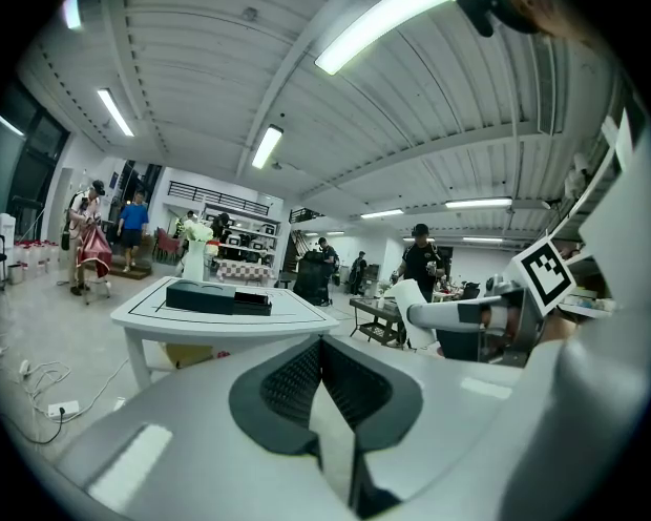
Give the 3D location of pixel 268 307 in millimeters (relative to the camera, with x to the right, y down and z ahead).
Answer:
(-224, 184, 586)

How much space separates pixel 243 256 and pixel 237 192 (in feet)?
14.738

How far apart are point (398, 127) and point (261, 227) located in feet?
11.383

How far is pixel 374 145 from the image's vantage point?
2.099 m

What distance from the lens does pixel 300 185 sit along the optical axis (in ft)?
13.015

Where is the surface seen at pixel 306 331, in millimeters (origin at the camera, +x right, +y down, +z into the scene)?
(-73, 268, 563)

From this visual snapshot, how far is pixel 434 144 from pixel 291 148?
231.8cm

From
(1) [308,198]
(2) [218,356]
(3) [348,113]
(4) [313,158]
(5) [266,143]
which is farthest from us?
(1) [308,198]

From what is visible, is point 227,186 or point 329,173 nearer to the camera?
point 329,173

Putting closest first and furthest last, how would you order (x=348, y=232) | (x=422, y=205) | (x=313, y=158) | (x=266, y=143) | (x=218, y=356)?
1. (x=218, y=356)
2. (x=266, y=143)
3. (x=313, y=158)
4. (x=422, y=205)
5. (x=348, y=232)

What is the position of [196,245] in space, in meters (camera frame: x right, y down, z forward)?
(-0.566, -0.067, 0.581)

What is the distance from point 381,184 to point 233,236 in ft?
11.612

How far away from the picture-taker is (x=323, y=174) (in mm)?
3283

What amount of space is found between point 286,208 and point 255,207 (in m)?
3.600

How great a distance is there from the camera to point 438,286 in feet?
13.855

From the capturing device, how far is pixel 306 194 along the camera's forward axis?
439.3 centimetres

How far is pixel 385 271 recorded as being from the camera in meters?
5.526

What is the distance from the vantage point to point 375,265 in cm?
555.2

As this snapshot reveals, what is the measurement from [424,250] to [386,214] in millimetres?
2271

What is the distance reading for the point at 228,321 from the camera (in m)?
0.455

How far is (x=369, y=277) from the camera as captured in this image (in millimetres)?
5618

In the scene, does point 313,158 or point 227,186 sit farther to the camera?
point 227,186

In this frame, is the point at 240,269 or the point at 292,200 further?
the point at 292,200
